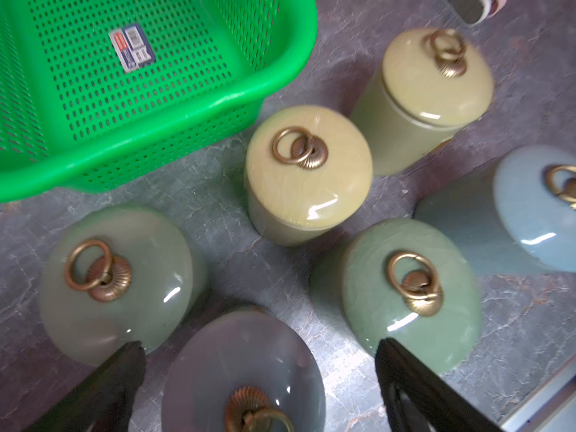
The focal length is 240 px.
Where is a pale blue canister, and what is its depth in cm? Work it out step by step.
Position in the image: (530, 213)
Edges: (510, 151), (510, 274)
Span in pixels = 274 − 151 = 123 px
True span ≈ 7.8 cm
Distance from the camera = focal length × true span / span in pixels = 240 × 7.8 / 123 = 15.2 cm
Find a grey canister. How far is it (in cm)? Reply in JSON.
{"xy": [243, 367], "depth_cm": 10.2}
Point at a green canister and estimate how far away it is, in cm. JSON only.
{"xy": [399, 295], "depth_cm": 12.6}
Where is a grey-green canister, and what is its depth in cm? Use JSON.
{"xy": [118, 284], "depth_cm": 11.8}
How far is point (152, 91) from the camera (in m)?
0.25
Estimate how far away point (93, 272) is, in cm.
11.9
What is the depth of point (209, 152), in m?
0.24
